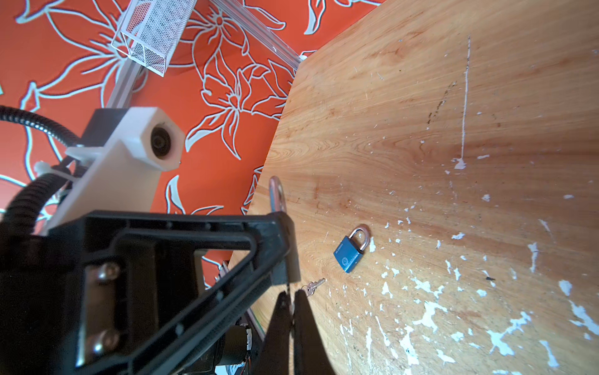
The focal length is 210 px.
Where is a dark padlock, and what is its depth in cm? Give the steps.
Pixel: (348, 253)
Endpoints: (343, 239), (363, 254)
Apparent size = √((363 - 343)² + (254 - 239)²) = 25 px
Real size ≈ 3.4 cm
Distance from the camera = focal length · real size / apparent size = 210 · 3.4 / 25 = 28.6 cm
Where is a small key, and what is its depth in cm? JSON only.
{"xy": [313, 285], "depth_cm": 35.8}
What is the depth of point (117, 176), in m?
0.118
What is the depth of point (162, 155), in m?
0.138
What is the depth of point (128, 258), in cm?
8.3
